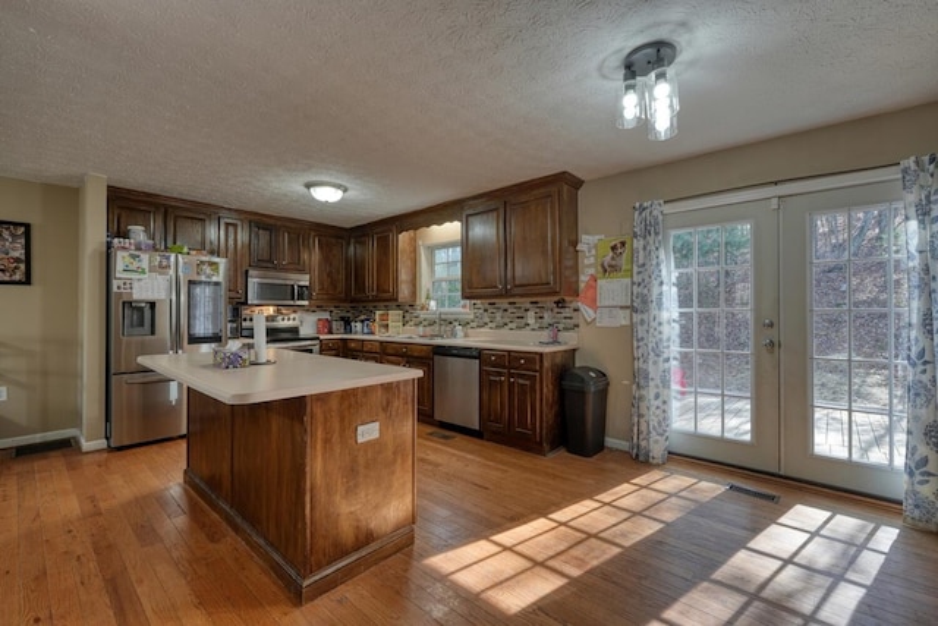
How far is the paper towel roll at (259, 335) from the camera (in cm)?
240.0
